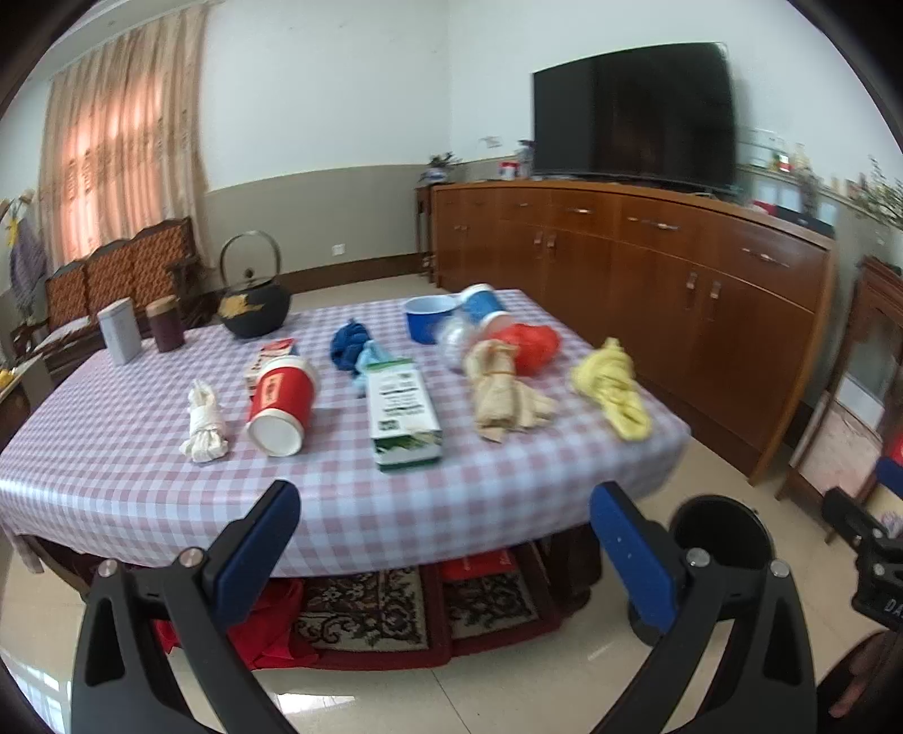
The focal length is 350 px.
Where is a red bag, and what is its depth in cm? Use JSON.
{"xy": [537, 343], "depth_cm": 39.0}
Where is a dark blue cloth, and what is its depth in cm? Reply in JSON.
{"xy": [349, 340], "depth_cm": 43.8}
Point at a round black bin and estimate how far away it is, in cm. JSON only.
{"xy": [716, 523], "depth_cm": 45.6}
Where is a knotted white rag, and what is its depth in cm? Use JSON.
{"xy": [205, 444], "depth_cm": 27.7}
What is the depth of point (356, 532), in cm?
25.3
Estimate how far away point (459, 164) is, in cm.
237.5
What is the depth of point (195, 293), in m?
2.009
